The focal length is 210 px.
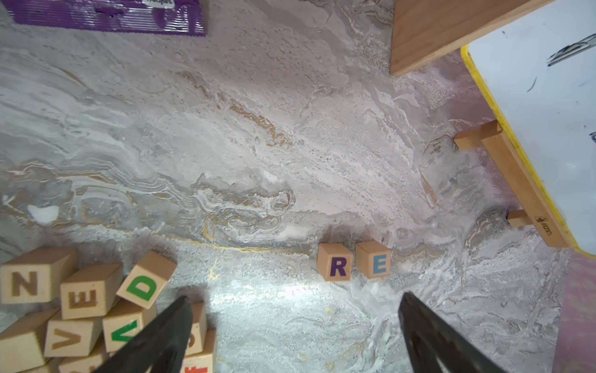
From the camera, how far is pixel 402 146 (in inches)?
10.38

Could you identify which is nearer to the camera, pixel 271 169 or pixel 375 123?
pixel 271 169

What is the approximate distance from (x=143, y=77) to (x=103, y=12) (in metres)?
0.047

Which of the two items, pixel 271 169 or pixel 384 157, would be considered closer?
pixel 271 169

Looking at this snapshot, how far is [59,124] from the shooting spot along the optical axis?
0.580 ft

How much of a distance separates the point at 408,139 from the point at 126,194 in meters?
0.312

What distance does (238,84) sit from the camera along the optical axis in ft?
0.684

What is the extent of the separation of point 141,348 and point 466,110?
376 mm

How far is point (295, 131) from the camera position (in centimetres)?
22.8

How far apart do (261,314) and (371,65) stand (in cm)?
29.5

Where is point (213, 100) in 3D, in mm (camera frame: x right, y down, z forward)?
(-82, -78, 204)

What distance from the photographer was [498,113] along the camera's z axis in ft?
0.745

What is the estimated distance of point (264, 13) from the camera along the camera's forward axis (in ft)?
0.677

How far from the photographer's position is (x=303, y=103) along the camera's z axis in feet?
0.744

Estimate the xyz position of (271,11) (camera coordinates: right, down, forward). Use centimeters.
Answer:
(-2.6, -16.2, 20.8)

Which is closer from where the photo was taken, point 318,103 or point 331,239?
point 318,103

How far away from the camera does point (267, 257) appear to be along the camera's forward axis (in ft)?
0.779

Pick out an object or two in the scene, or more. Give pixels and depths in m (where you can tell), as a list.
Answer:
- purple packet [104,14]: 0.168 m
- whiteboard [553,129]
